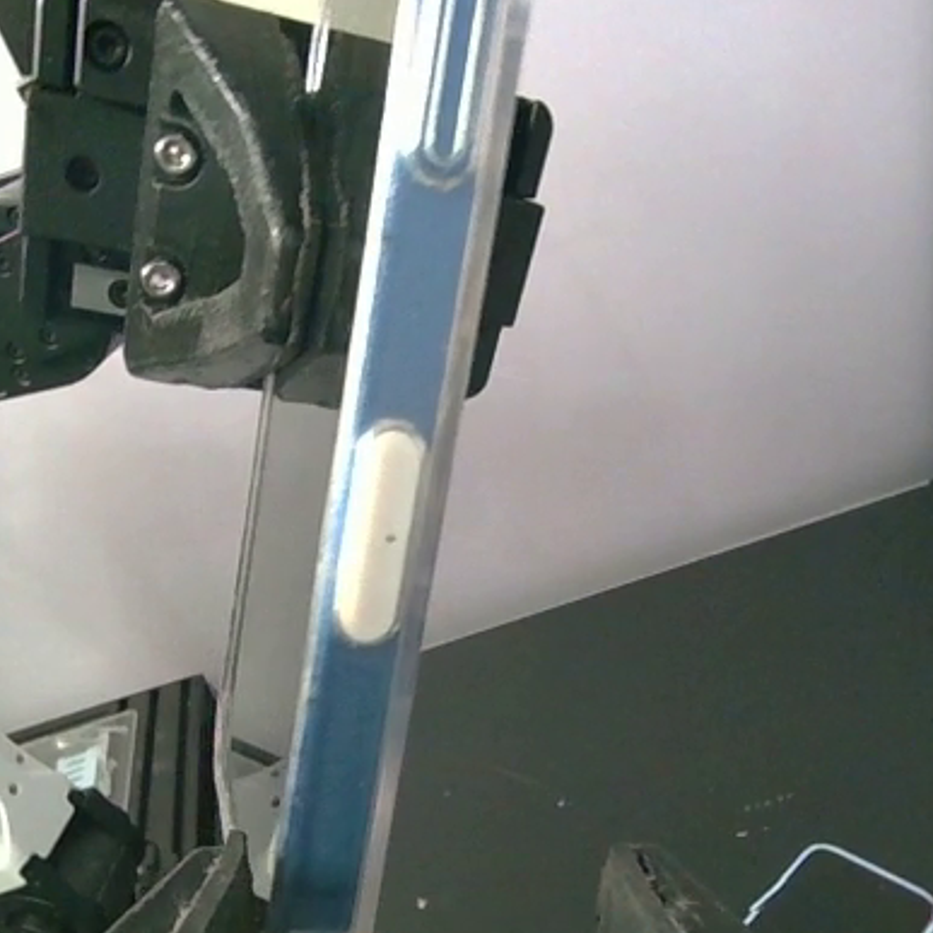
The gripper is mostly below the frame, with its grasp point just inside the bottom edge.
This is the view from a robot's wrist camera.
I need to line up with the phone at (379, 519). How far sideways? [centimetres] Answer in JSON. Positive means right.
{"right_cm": -0.5}

